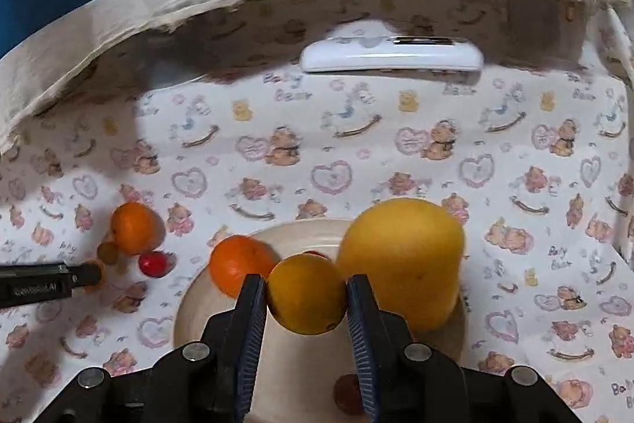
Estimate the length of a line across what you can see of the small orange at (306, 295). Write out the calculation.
Actual size ~ 2.9 cm
Endpoints: (304, 252), (308, 335)
Size in the image = sqrt((308 - 304)**2 + (335 - 252)**2) = 83 px
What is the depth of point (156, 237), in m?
0.332
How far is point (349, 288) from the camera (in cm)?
11.6
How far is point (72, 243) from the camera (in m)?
0.345
